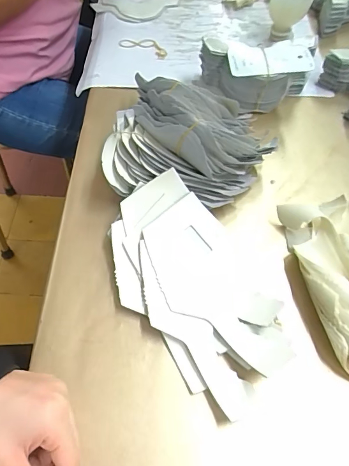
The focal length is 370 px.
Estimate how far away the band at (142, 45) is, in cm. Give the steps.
Edge pixels: (120, 40), (167, 54)
Actual span ~ 7.7 cm
Apparent span = sqrt((167 - 120)**2 + (54 - 40)**2) = 49 px
Distance = focal length * actual span / apparent span = 370 * 7.7 / 49 = 58.1 cm
